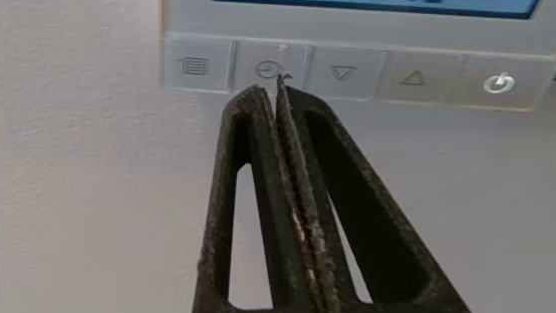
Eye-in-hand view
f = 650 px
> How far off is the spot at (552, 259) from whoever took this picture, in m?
0.233 m.
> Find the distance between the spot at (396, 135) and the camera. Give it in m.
Maybe 0.186 m.
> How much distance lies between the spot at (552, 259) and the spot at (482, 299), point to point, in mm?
~27 mm
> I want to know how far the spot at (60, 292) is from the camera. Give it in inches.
Looks like 9.2 in.
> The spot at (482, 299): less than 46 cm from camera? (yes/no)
yes
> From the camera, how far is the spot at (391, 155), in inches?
7.5 in, roughly.
